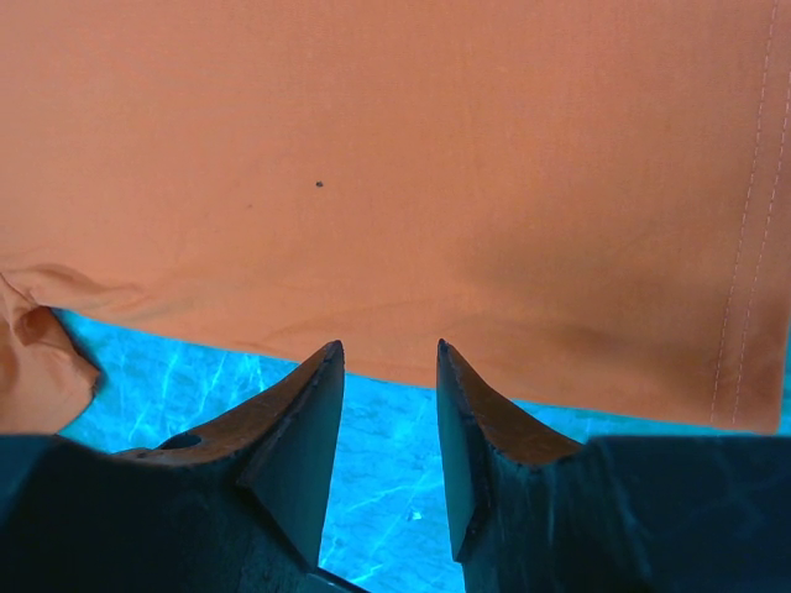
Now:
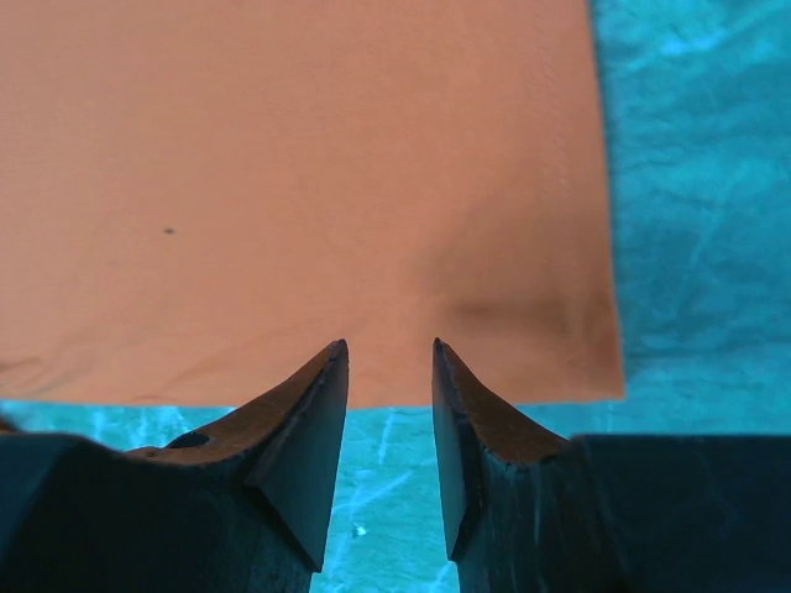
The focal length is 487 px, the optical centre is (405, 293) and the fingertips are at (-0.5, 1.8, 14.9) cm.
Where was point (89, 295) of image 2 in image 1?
[211, 234]
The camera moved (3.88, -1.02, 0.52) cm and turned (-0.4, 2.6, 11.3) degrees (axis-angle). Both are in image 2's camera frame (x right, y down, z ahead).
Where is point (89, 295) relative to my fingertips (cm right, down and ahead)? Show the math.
Match in image 1: (211, 234)
Lens distortion: small
Corrected for the turn = (211, 234) rotated by (0.4, -2.6, -11.3) degrees = (177, 272)
Parallax in x = 177 - 89 = 88 px
Pixels from centre = 177 - 405 = -228 px
Depth = (focal length × move right - pixels from centre × move ahead) / parallax = (487 × 3.88 - (-228) × 0.52) / 88 = (1889.56 - (-118.56)) / 88 = 2008.12 / 88 = 22.8 cm
Right of the camera ≈ -15.0 cm
Down from the camera ≈ 0.1 cm
From the fingertips = (right, down, depth) - fingertips = (-15.0, 0.1, 22.8) - (-0.5, 1.8, 14.9) = (-14.5, -1.7, 7.9) cm
Between the fingers? no
